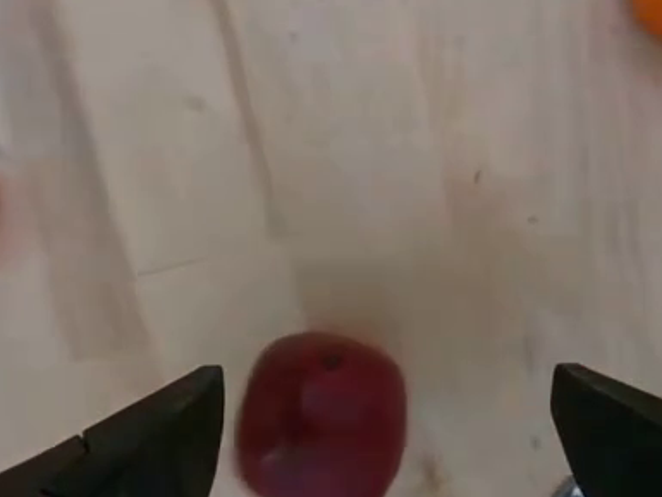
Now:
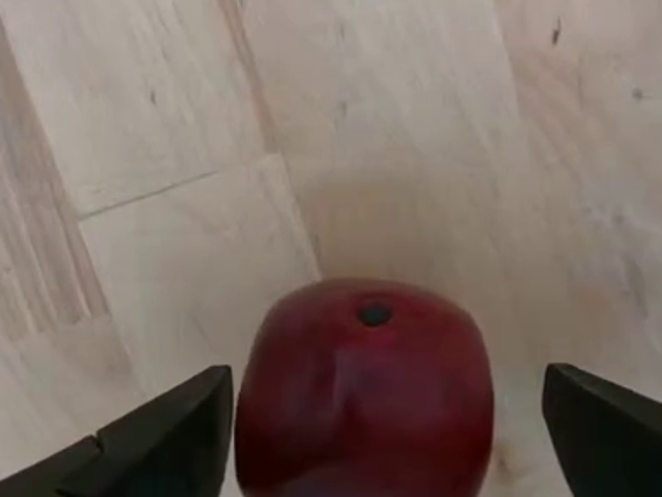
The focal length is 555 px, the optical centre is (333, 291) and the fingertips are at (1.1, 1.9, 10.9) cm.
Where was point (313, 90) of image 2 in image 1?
[310, 202]
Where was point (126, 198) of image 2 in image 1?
[172, 263]
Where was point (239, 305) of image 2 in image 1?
[246, 343]
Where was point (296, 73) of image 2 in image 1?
[299, 189]
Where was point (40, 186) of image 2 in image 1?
[109, 251]
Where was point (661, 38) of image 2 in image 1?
[548, 183]
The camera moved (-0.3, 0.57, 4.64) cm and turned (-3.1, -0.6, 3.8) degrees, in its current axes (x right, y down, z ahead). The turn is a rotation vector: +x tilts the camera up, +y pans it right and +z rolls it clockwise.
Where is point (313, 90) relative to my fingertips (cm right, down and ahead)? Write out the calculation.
In image 1: (310, 202)
Lens distortion: small
With the camera's turn undone = (310, 202) rotated by (3.1, 0.6, -3.8) degrees = (309, 173)
Parallax in y = 173 - 90 = 83 px
Pixels from centre = 173 - 291 = -118 px
Depth = (focal length * move down - pixels from centre * move ahead) / parallax = (555 * 0.57 - (-118) * 4.64) / 83 = (316.35 - (-547.52)) / 83 = 863.87 / 83 = 10.4 cm
Right of the camera = (x - centre x) * depth / focal length = (313 - 333) * 10.4 / 555 = -0.4 cm
Down from the camera = (y - centre y) * depth / focal length = (90 - 291) * 10.4 / 555 = -3.8 cm
Offset = (right, down, depth) - fingertips = (-0.4, -3.8, 10.4) - (1.1, 1.9, 10.9) = (-1.5, -5.7, -0.5) cm
Between the fingers? no
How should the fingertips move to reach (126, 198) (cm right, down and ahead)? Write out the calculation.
In image 1: (172, 263)
Lens distortion: small
With the camera's turn undone = (172, 263) rotated by (3.1, 0.6, -3.8) degrees = (175, 244)
Parallax in x = 175 - 126 = 49 px
Pixels from centre = 175 - 333 = -158 px
Depth = (focal length * move right - pixels from centre * move ahead) / parallax = (555 * (-0.3) - (-158) * 4.64) / 49 = (-166.5 - (-733.12)) / 49 = 566.62 / 49 = 11.6 cm
Right of the camera = (x - centre x) * depth / focal length = (126 - 333) * 11.6 / 555 = -4.3 cm
Down from the camera = (y - centre y) * depth / focal length = (198 - 291) * 11.6 / 555 = -1.9 cm
Offset = (right, down, depth) - fingertips = (-4.3, -1.9, 11.6) - (1.1, 1.9, 10.9) = (-5.4, -3.8, 0.7) cm
Between the fingers? no
